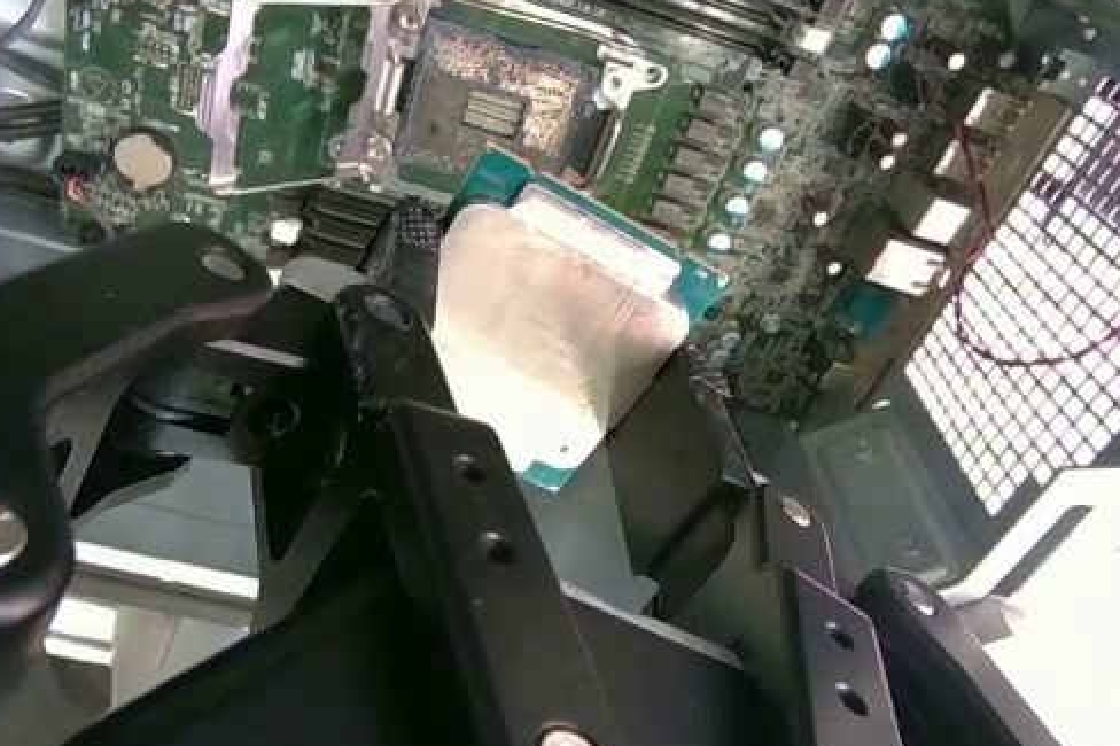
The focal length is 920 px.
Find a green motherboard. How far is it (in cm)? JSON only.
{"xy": [724, 26], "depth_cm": 28.9}
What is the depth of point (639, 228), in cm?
14.4
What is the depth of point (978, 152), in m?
0.297
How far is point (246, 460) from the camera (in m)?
0.110
